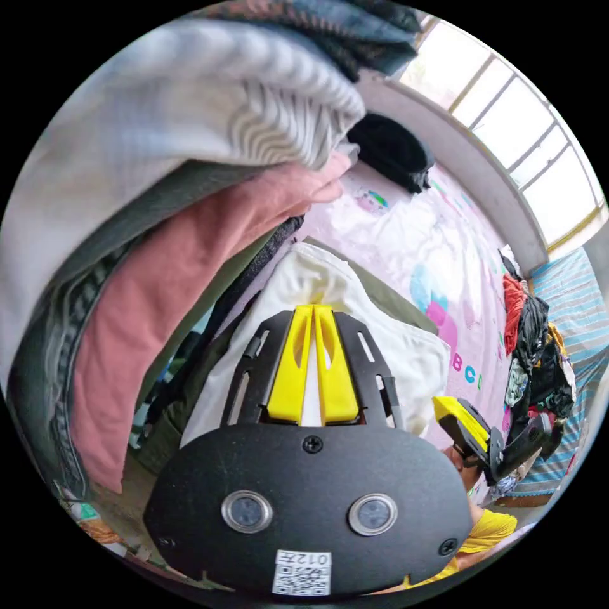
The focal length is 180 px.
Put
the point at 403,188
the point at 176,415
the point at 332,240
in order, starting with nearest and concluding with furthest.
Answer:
the point at 176,415 → the point at 332,240 → the point at 403,188

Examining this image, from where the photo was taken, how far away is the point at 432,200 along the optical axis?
0.763 meters

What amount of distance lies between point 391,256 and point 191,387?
517mm

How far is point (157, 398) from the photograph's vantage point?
0.150 m

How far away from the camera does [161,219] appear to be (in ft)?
0.217

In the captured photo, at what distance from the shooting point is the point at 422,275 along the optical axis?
475mm

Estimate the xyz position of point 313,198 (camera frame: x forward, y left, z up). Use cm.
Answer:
(16.0, -0.7, 11.1)

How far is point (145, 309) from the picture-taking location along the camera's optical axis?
83 millimetres

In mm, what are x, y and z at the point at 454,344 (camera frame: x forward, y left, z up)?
(441, -462, -108)

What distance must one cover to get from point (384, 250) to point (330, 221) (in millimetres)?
166

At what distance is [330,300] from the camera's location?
0.250 m

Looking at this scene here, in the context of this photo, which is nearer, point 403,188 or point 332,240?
point 332,240

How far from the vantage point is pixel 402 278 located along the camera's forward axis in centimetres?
43.2

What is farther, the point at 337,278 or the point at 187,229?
the point at 337,278

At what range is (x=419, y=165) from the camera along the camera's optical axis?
0.517 metres

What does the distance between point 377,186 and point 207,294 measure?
28.20 inches

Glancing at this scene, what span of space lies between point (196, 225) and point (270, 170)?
0.239ft

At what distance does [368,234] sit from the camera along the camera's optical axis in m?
0.445

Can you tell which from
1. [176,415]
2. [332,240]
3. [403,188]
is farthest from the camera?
[403,188]

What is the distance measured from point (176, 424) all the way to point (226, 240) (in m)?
0.216

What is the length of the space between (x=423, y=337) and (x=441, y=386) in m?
0.112

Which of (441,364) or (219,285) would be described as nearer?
(219,285)

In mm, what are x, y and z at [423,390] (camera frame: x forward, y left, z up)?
(259, -207, -144)
